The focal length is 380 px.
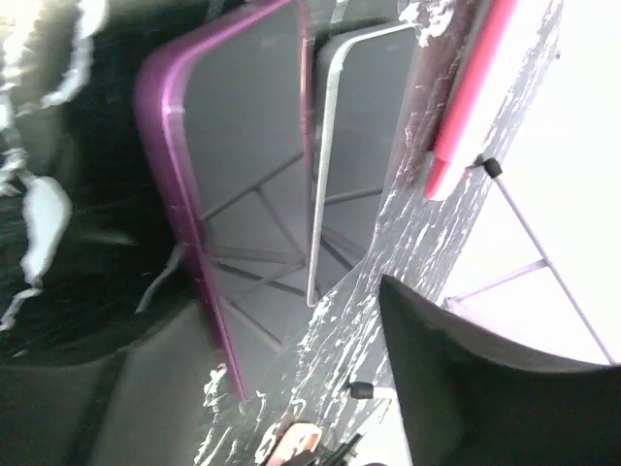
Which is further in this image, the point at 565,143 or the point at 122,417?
the point at 565,143

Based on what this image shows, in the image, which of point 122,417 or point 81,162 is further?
point 81,162

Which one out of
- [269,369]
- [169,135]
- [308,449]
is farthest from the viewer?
[308,449]

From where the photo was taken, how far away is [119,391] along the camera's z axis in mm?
69

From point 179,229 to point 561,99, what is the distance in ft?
2.49

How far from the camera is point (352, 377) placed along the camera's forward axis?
1.413 feet

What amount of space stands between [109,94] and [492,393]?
0.10 metres

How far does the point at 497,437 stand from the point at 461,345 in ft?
0.07

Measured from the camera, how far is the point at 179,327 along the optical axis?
0.10 meters

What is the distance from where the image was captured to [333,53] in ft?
0.45

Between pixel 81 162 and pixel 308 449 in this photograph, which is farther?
pixel 308 449

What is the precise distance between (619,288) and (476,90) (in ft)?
1.91

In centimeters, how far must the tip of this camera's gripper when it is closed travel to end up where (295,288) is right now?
4.7

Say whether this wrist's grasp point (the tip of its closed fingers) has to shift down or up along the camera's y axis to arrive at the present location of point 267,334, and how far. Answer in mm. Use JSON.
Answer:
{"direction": "down", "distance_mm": 32}

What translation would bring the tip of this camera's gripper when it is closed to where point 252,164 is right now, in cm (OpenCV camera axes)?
(-1.4, -4.1, -2.9)

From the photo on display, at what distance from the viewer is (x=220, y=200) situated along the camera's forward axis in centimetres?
11.5

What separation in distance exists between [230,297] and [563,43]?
0.69 m

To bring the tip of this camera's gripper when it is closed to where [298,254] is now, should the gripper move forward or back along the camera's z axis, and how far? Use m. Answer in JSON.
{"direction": "forward", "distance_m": 0.030}

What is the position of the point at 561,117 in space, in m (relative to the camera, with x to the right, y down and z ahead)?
(0.453, -0.208, 0.660)

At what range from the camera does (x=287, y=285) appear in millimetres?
186

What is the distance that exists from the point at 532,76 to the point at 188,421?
57.1 cm

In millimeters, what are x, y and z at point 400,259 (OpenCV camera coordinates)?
(95, 23, 371)

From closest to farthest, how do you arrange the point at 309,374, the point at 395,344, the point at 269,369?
the point at 395,344 < the point at 269,369 < the point at 309,374

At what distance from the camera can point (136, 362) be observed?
0.07 metres

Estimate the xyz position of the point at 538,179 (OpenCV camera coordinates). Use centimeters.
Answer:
(43.2, -10.5, 69.2)

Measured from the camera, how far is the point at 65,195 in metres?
0.09

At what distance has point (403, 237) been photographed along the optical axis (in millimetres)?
345
